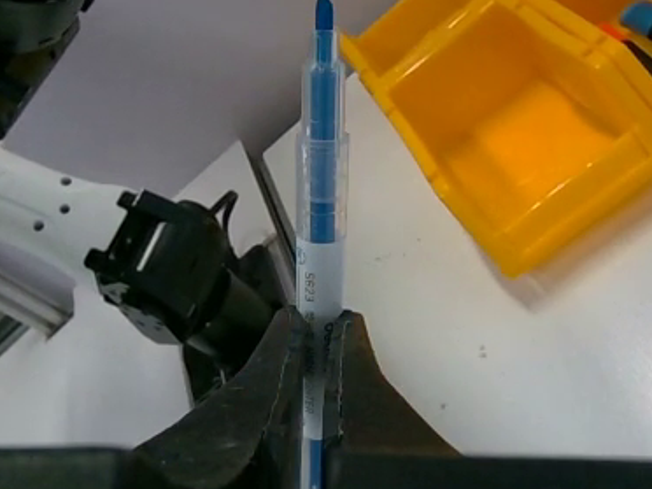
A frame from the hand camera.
range to point (x=321, y=328): 0.137 metres
camera range to point (x=172, y=23): 0.688 metres
real distance point (x=398, y=77) to point (x=321, y=328): 0.387 metres
depth of point (x=305, y=41): 0.732 metres
